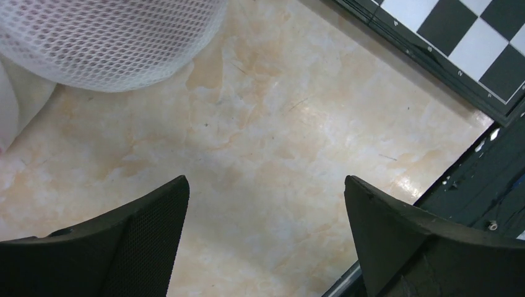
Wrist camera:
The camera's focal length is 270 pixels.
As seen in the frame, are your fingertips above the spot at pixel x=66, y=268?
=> Yes.
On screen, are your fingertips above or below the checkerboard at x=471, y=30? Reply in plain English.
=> The fingertips appear below the checkerboard at x=471, y=30 in the image.
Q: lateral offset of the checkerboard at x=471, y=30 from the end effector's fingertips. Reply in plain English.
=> 16 centimetres to the right, more or less.
